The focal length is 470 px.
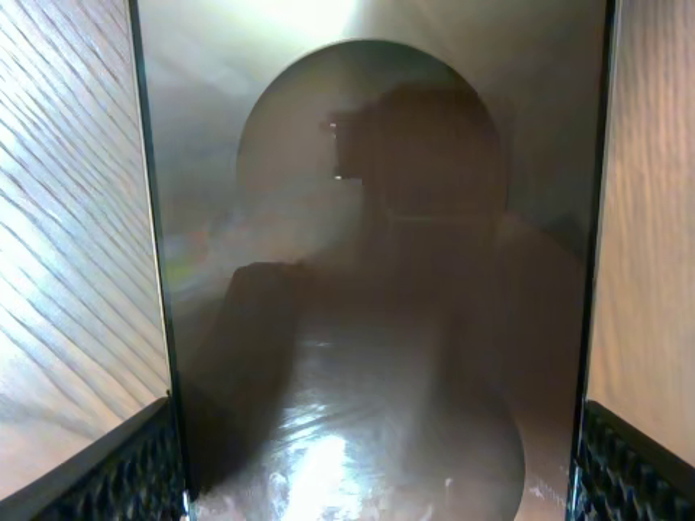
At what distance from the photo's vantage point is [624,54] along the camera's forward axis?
198 mm

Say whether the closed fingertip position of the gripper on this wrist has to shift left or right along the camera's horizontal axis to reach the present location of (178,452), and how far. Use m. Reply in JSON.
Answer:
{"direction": "left", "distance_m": 0.040}

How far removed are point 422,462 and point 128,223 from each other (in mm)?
142

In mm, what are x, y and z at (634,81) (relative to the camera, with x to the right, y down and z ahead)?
(133, -83, 205)

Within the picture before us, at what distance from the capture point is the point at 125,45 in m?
0.153

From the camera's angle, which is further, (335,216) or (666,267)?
(666,267)

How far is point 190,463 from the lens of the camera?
0.095 metres

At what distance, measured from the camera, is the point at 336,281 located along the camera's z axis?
82 millimetres

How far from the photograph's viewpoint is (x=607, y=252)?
25.4 cm

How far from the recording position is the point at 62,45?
0.491 ft

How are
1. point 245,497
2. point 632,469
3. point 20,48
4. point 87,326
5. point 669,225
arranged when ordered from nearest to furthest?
point 632,469
point 245,497
point 20,48
point 87,326
point 669,225

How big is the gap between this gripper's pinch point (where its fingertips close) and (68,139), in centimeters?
14.0

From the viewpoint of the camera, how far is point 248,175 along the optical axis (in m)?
0.079

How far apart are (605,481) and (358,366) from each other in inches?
1.99

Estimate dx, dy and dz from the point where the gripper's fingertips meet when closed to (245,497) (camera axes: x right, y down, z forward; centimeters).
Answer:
(-2.8, 1.4, 0.2)

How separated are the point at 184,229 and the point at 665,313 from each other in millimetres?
323

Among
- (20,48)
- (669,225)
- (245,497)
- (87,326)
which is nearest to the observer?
(245,497)

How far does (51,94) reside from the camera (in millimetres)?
154

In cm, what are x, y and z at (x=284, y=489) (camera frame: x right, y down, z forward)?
(-1.2, 4.6, 9.4)

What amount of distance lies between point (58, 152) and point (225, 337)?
11.7 centimetres

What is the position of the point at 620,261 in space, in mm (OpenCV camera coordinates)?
(159, 0, 260)

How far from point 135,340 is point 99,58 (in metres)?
0.111

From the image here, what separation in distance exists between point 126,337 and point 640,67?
0.256 metres

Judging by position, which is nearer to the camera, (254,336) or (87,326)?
(254,336)

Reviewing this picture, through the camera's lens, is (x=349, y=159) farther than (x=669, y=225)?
No

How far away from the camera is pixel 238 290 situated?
0.276ft

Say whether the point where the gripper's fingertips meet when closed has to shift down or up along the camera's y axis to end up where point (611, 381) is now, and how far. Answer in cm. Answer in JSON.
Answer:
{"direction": "down", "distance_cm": 5.2}
